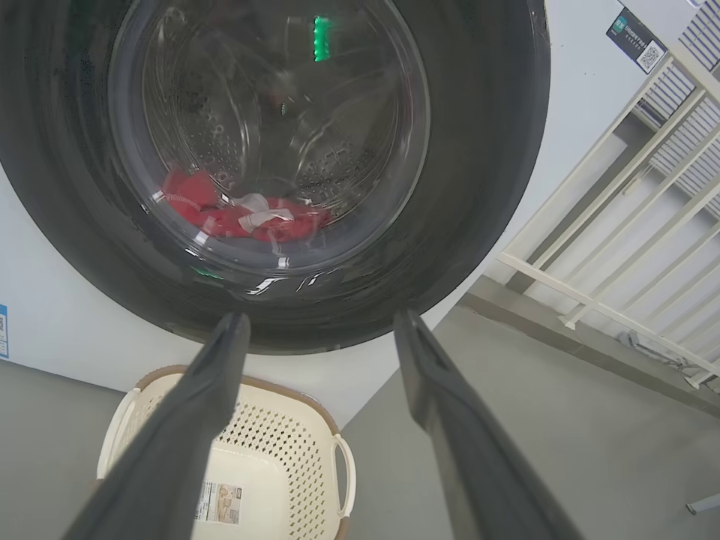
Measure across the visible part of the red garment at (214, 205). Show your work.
Actual span: about 18.4 cm
Edges: (163, 189), (308, 235)
Span in the image = sqrt((308 - 163)^2 + (235 - 189)^2) = 152 px
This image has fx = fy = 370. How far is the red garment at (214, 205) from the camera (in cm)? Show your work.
Distance = focal length * actual span / span in the image = 370 * 18.4 / 152 = 44.8 cm
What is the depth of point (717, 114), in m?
1.152
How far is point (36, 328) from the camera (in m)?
0.476
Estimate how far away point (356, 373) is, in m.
0.559
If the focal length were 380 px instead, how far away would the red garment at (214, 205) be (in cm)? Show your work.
Distance = focal length * actual span / span in the image = 380 * 18.4 / 152 = 46.0 cm
